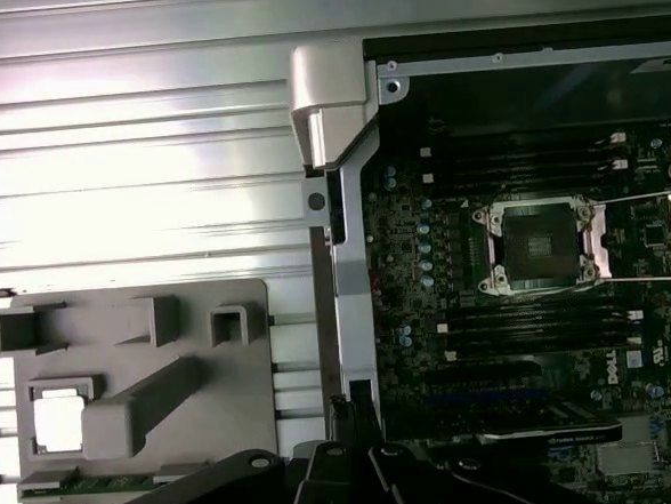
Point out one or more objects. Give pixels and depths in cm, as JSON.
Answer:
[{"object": "table", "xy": [132, 132], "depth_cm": 38.3}, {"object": "fixture tray", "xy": [234, 405], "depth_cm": 36.9}]

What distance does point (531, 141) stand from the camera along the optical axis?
362 millimetres

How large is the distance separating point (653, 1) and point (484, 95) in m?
0.24

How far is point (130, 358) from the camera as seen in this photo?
37.0 cm

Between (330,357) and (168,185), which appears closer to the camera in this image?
(330,357)

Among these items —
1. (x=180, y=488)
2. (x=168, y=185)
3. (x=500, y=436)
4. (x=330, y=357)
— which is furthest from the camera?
(x=168, y=185)

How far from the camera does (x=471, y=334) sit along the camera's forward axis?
356 mm

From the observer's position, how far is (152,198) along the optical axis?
1.250 feet

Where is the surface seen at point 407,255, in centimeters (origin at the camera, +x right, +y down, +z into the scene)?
(5.7, 0.3, 35.9)

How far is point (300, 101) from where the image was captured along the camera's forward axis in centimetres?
21.6

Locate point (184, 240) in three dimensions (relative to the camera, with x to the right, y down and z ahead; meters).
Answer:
(-0.128, -0.010, 0.380)

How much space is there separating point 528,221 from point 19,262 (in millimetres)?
427

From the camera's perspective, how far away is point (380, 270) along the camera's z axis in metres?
0.36

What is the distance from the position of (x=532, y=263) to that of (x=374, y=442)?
27.8 centimetres

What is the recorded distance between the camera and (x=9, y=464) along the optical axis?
1.223 feet

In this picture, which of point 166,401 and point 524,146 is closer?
point 166,401

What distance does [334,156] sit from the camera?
215mm

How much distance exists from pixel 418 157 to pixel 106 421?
27.7 centimetres
